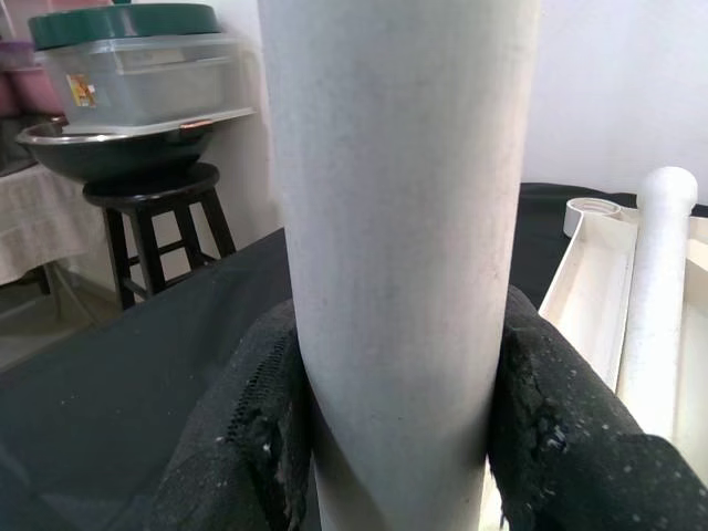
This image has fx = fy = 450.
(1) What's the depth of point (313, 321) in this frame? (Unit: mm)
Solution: 63
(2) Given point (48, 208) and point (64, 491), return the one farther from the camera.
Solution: point (48, 208)
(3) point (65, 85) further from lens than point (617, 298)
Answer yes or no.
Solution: yes
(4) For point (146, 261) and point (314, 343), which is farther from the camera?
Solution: point (146, 261)
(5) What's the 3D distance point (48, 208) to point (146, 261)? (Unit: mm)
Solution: 475
